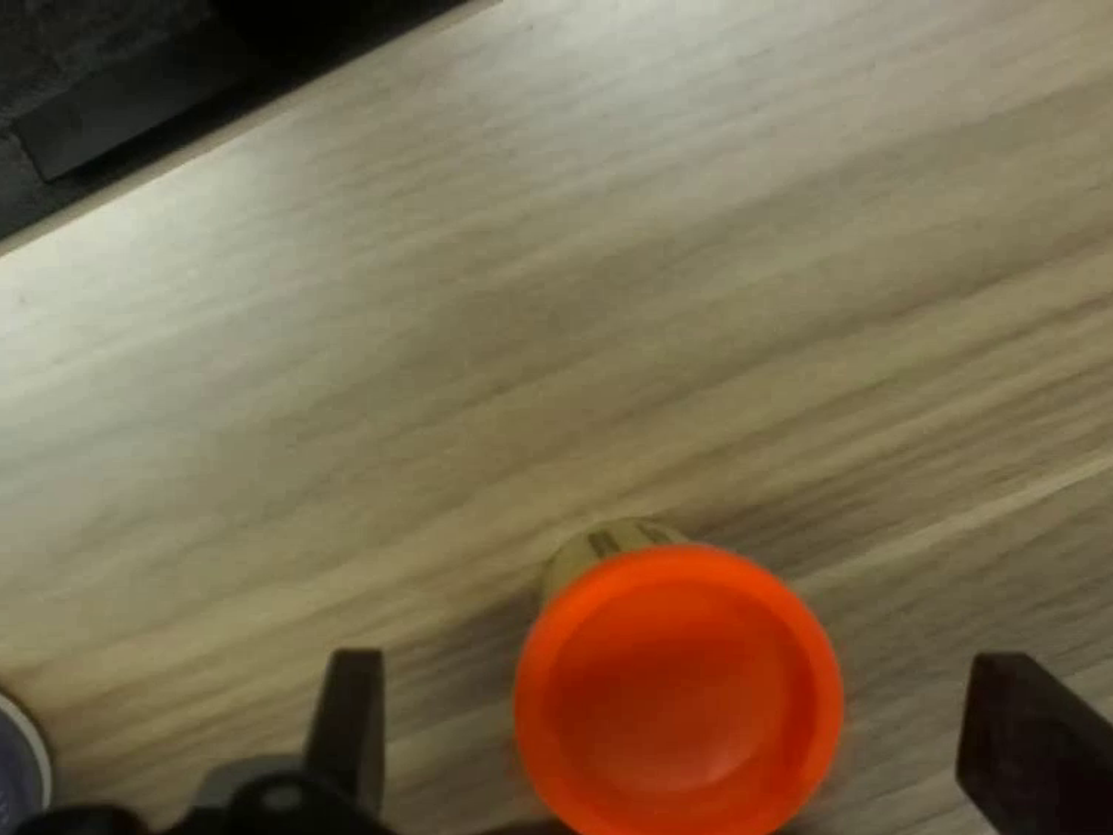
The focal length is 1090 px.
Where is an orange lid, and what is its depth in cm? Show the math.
Location: (681, 683)
Edge pixels: (514, 701), (841, 701)
Size in the image = 841 - 514 = 327 px
True size ≈ 5.0 cm
Distance from the camera = focal length · true size / size in the image = 1090 · 5.0 / 327 = 16.7 cm
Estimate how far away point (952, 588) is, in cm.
22.0
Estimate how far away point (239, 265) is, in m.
0.205
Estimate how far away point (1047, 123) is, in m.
0.198
